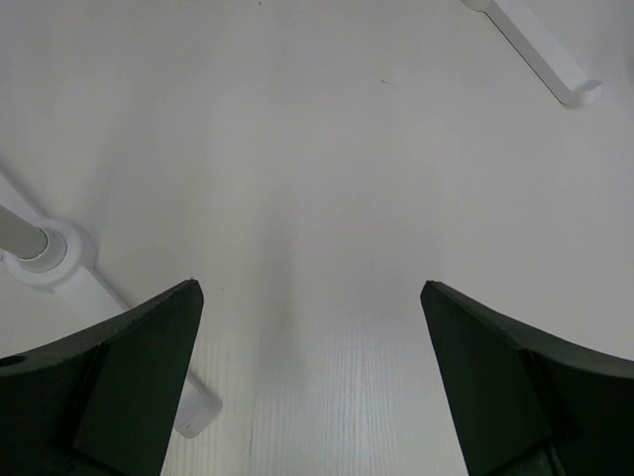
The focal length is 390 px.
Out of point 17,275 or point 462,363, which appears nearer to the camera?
point 462,363

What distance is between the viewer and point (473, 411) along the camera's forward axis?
10.5 centimetres

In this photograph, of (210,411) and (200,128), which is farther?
(200,128)

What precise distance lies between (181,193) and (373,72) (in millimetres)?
238

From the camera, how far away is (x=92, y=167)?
1.145 feet

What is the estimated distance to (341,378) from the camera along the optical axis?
0.326 m

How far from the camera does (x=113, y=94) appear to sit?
1.216ft

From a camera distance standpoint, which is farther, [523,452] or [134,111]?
[134,111]

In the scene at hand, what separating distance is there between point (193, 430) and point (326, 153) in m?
0.266

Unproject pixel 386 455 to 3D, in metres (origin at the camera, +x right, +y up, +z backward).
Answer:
(0.056, -0.175, -0.314)

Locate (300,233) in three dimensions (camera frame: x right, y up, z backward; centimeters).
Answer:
(-1.6, 0.7, -35.5)

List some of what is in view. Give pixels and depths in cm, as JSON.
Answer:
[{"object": "table", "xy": [327, 149], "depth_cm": 38.1}]

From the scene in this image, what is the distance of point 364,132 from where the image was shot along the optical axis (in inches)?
15.41

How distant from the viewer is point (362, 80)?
0.408m

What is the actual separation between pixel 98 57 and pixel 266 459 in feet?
1.330

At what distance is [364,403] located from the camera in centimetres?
32.3

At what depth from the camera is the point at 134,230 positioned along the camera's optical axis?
338 millimetres

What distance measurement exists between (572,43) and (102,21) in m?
0.530
